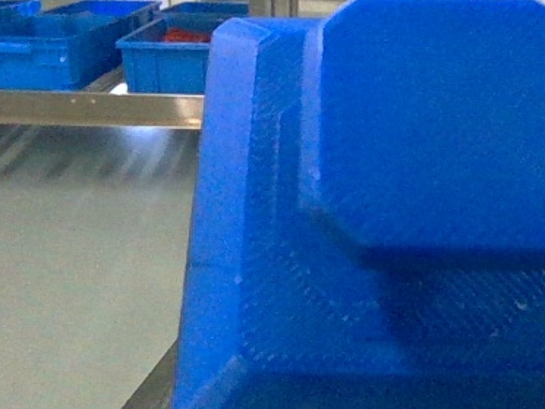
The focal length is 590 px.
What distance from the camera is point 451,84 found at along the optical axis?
0.06 metres

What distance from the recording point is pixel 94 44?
191.0 cm

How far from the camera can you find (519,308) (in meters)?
0.06

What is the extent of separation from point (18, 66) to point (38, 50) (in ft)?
0.29

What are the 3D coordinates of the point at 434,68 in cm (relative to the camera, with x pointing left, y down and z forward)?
(-1.7, -1.4, 5.9)

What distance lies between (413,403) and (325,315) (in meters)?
0.01

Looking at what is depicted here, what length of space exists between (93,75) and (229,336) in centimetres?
199.0

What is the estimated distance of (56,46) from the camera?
1.74 metres

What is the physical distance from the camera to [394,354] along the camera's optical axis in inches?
2.39

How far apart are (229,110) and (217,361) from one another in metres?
0.03

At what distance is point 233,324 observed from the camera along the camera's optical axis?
0.06m

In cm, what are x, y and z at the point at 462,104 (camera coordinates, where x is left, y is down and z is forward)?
(-1.9, -1.0, 5.8)

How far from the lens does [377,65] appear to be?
5.9 cm

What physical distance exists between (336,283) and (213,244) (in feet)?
0.04

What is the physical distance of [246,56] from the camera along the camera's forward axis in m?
0.07

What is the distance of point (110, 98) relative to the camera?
68.95 inches

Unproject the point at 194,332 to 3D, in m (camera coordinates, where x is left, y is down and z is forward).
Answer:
(0.008, 0.013, 0.064)
